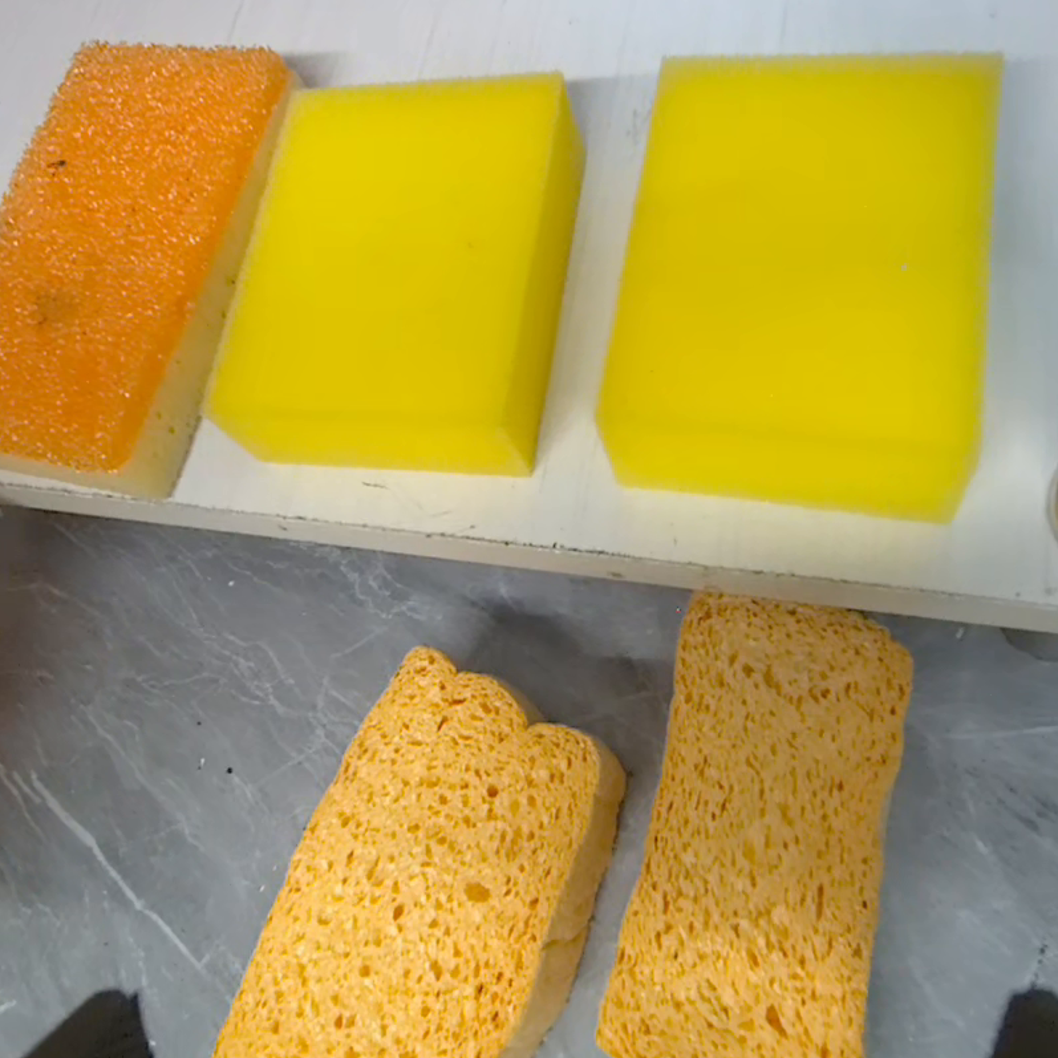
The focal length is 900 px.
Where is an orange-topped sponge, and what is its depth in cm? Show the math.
Pixel: (68, 361)
Edge pixels: (34, 471), (159, 46)
Apparent size = sqrt((159 - 34)^2 + (471 - 46)^2) = 443 px
True size: about 11.7 cm
Depth = focal length * true size / apparent size = 900 * 11.7 / 443 = 23.8 cm
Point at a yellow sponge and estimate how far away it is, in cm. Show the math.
Pixel: (793, 372)
Edge pixels: (783, 502), (813, 58)
Apparent size = sqrt((813 - 783)^2 + (502 - 58)^2) = 445 px
True size: about 8.8 cm
Depth = focal length * true size / apparent size = 900 * 8.8 / 445 = 17.8 cm
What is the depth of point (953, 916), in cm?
21.4
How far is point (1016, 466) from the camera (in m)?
0.182
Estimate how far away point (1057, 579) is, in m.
0.173
